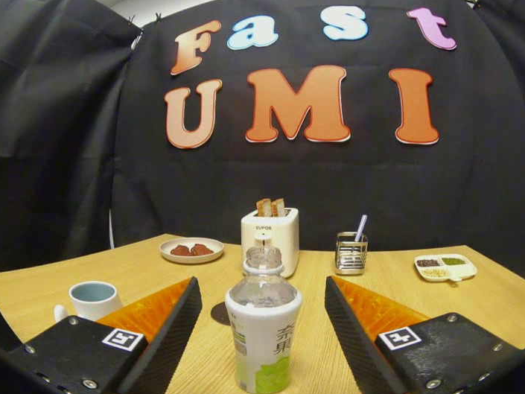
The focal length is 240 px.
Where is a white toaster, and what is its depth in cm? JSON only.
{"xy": [273, 229], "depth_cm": 49.0}
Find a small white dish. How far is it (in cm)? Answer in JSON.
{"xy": [187, 259], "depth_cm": 57.5}
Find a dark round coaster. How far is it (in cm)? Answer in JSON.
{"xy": [220, 313], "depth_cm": 33.6}
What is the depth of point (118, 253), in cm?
59.3
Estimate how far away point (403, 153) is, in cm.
63.5
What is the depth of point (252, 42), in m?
0.828
